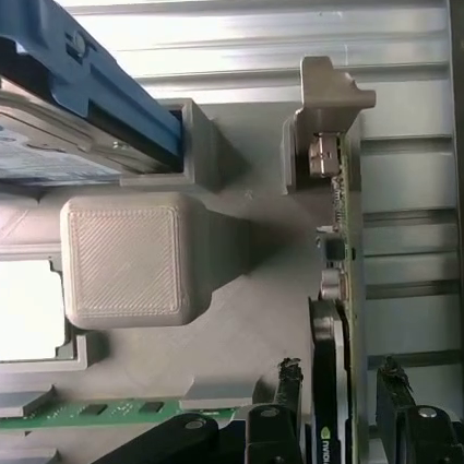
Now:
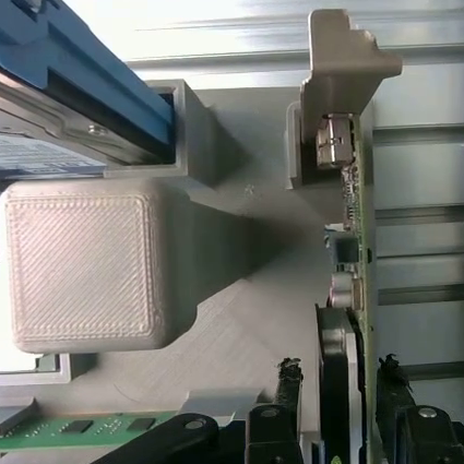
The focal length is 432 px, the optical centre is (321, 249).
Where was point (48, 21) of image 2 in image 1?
[90, 62]
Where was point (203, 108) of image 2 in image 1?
[208, 122]
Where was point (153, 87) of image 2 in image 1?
[164, 105]
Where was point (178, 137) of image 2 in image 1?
[186, 148]
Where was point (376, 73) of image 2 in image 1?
[355, 106]
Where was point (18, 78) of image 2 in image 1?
[67, 109]
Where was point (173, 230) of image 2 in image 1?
[195, 233]
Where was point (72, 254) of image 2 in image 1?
[119, 252]
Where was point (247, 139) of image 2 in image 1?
[246, 148]
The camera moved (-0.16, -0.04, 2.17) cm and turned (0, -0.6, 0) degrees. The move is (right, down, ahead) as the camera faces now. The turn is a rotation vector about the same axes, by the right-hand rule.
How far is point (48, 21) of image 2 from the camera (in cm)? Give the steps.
Match in image 1: (90, 62)
Lens distortion: small
Without the rotation = (90, 62) rotated by (0, 0.6, 0) degrees = (96, 63)
Parallax in x = 96 − 48 = 48 px
Pixels from centre = 96 − 321 = -225 px
Depth = (focal length × move right − pixels from centre × move ahead) / parallax = (432 × (-0.16) − (-225) × 2.17) / 48 = (-69.12 − (-488.25)) / 48 = 419.13 / 48 = 8.7 cm
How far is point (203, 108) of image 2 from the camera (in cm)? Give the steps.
Match in image 1: (208, 122)
Lens distortion: small
Without the rotation = (208, 122) rotated by (0, 0.6, 0) degrees = (213, 122)
Parallax in y = 122 − 108 = 14 px
Pixels from centre = 122 − 249 = -127 px
Depth = (focal length × move down − pixels from centre × move ahead) / parallax = (432 × (-0.04) − (-127) × 2.17) / 14 = (-17.28 − (-275.59)) / 14 = 258.31 / 14 = 18.5 cm
